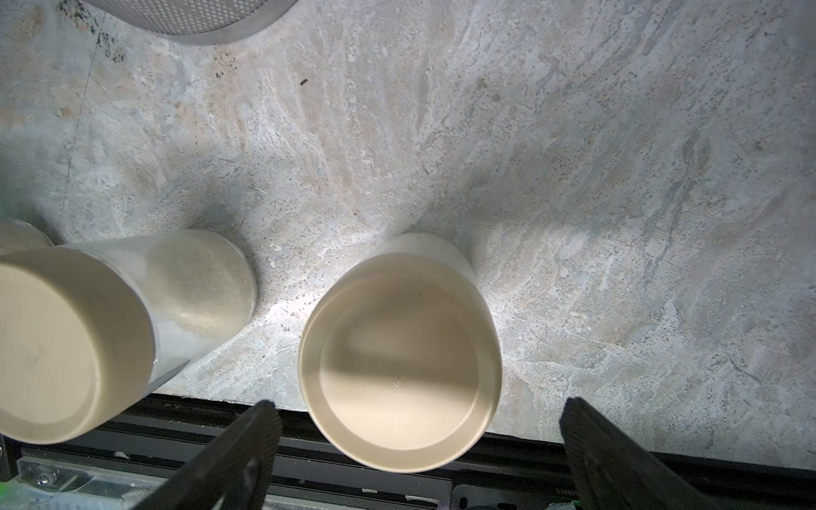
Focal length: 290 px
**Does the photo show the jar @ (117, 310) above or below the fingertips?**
The jar @ (117, 310) appears above the fingertips in the photo.

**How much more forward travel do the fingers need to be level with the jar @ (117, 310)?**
Looks like 0.038 meters.

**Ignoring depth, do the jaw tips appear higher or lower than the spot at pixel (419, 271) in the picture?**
In the picture, the jaw tips appear lower than the spot at pixel (419, 271).

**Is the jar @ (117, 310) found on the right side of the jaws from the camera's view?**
no

